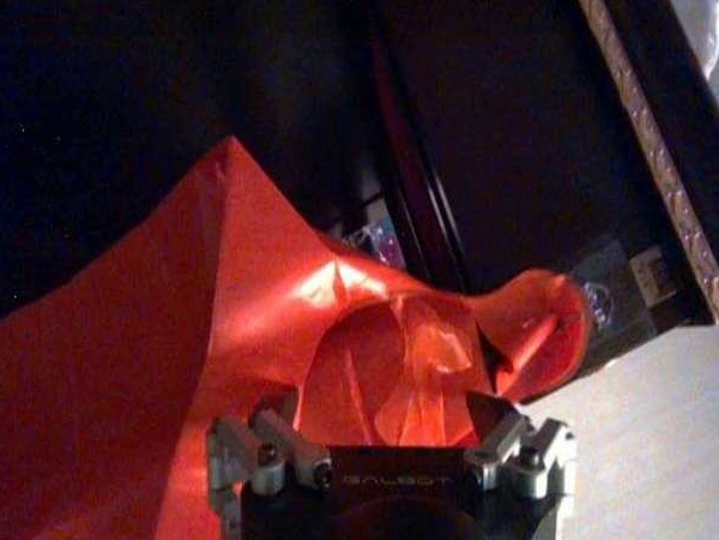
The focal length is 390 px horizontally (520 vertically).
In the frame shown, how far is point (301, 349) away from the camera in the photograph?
21.3cm

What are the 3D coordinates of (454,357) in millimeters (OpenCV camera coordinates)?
(58, 39, 235)

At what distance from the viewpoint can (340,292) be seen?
0.707ft

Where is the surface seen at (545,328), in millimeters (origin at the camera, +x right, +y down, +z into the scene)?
(120, 28, 249)

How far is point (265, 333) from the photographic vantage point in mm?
199

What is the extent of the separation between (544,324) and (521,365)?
0.026 meters

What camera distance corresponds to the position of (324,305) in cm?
21.3

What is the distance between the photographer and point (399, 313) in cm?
22.8

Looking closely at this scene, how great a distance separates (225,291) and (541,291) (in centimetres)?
19.3

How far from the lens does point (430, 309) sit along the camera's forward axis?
234 mm

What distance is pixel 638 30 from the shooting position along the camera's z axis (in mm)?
271

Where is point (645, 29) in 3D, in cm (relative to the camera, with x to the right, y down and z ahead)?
(20.0, -12.6, 26.9)

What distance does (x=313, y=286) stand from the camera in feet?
0.681

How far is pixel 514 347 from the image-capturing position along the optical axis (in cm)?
24.6
